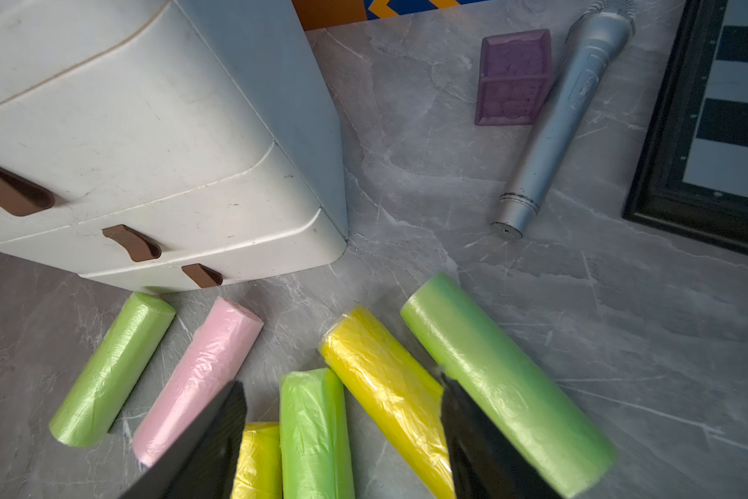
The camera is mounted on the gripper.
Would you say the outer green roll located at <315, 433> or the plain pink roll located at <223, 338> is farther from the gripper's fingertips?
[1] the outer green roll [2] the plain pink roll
2
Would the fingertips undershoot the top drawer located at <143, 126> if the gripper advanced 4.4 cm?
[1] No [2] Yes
2
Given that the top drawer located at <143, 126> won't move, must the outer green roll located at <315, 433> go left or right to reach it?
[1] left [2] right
1
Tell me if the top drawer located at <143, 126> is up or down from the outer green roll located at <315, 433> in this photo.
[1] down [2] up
2
